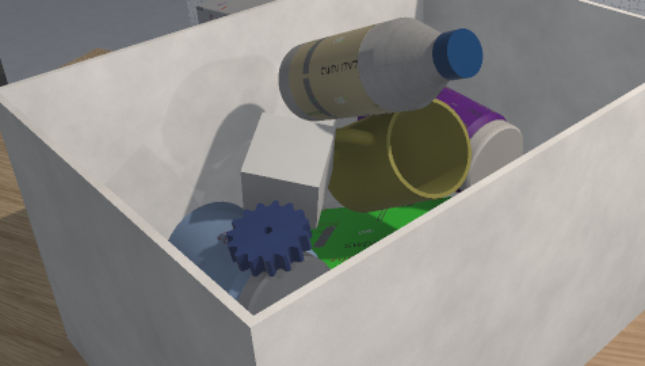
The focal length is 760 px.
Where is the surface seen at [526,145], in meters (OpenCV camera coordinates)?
(0.190, -0.034, 0.697)

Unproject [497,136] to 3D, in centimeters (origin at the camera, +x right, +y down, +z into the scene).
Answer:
(14.1, -3.7, 60.3)

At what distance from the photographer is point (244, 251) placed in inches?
18.27

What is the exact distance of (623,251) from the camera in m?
0.530

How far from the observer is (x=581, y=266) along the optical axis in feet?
1.618

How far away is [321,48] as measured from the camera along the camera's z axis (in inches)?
20.90

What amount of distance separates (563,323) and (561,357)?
0.034m

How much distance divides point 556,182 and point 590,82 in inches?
8.62

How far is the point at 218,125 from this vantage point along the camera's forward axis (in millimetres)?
635

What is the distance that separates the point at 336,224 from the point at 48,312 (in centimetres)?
25.0

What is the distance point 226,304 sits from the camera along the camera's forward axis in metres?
0.323

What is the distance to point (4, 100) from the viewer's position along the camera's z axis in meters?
0.499

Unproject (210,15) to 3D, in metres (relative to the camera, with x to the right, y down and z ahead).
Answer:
(-0.104, -0.156, 0.717)

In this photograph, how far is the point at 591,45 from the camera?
1.949 ft

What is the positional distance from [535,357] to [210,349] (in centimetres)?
24.0

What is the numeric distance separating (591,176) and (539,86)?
21.9cm

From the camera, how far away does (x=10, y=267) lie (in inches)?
28.38
